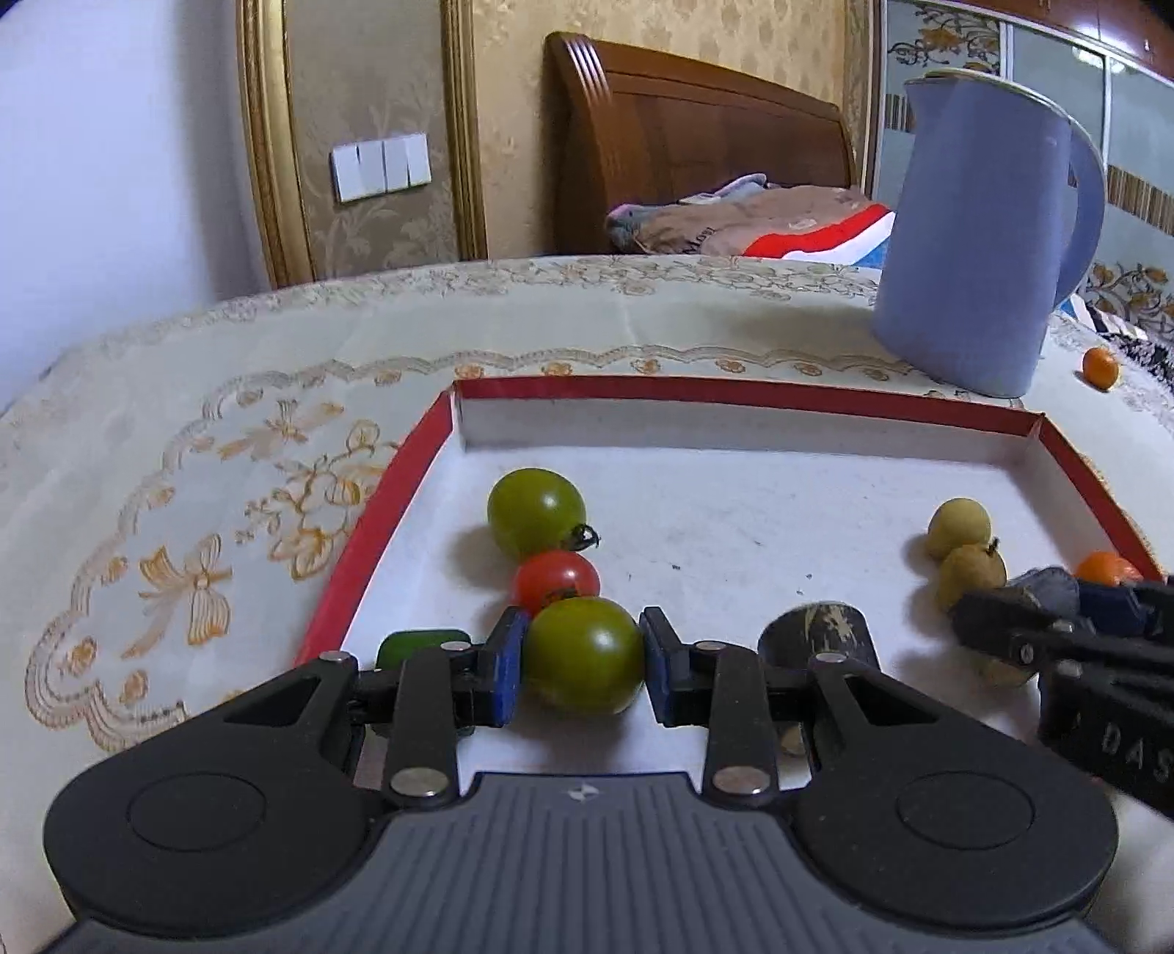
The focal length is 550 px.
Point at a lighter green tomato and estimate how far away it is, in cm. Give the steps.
Position in the image: (535, 511)
Edge pixels: (491, 531), (582, 497)
Apparent span = √((582 - 491)² + (531 - 497)²) = 97 px
Real span ≈ 3.4 cm
Distance = focal length · real span / apparent span = 550 · 3.4 / 97 = 19.3 cm
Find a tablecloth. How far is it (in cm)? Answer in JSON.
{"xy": [219, 478], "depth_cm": 24.7}
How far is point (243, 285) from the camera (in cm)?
73.1
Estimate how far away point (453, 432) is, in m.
0.239
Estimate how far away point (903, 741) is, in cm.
6.1
